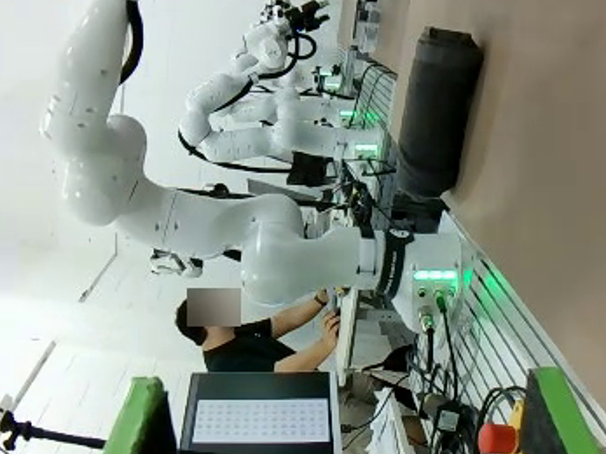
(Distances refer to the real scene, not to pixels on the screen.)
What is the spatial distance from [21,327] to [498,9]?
13.915 ft

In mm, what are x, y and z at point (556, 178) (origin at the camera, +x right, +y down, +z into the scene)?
(208, -40, 493)

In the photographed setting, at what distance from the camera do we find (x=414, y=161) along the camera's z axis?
0.756 m

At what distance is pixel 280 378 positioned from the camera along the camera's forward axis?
5.044 feet

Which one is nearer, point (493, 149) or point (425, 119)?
point (493, 149)

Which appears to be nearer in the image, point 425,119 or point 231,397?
point 425,119

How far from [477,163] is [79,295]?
442.7 centimetres

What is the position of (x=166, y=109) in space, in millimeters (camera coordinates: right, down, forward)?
(-1053, -900, 4755)

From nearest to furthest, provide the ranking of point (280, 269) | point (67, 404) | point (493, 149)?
point (493, 149)
point (280, 269)
point (67, 404)

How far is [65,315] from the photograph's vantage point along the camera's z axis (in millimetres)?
4412

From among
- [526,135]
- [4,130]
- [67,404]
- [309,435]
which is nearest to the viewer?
[526,135]

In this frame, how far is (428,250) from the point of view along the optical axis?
110.1 cm

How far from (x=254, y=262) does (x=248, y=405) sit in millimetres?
531

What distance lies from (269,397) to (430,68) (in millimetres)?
995

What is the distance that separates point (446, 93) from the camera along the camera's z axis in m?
0.712

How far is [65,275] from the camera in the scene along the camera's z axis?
15.814ft

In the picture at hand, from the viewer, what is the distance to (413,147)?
29.64 inches

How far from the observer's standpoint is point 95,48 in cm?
77.3

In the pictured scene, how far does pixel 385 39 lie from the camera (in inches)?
96.61

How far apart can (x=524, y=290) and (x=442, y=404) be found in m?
0.559

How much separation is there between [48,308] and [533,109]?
4472 mm

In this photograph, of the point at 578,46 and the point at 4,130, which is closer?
the point at 578,46

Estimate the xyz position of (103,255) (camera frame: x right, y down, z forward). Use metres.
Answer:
(-1.650, 0.236, 5.083)
